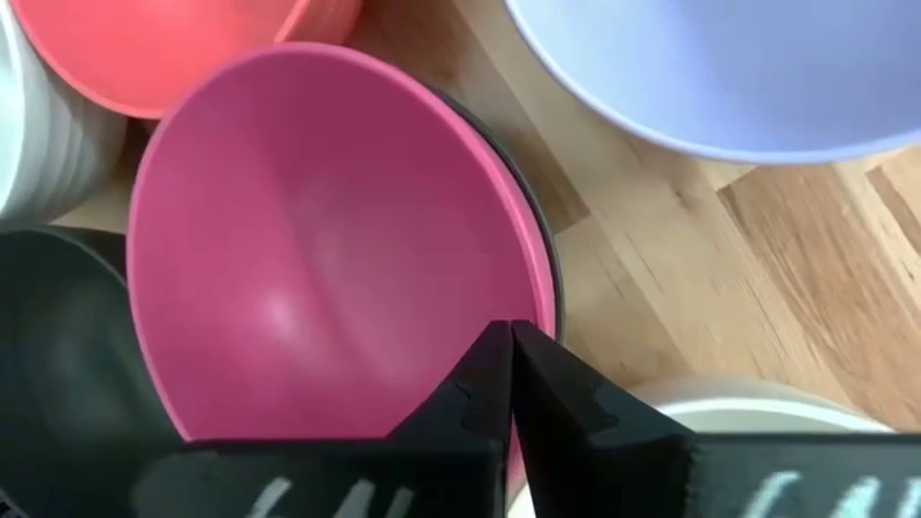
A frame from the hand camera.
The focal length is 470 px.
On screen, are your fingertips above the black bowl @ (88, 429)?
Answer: yes
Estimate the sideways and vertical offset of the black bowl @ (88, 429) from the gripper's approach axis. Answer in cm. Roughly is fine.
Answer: 23 cm left, 13 cm down
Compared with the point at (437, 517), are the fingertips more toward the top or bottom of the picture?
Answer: top
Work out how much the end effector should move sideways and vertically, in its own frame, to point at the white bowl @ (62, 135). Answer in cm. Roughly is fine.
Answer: 19 cm left, 4 cm up
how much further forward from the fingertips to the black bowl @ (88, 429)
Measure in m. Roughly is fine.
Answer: 0.11 m
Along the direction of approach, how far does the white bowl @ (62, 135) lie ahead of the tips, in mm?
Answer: 112 mm
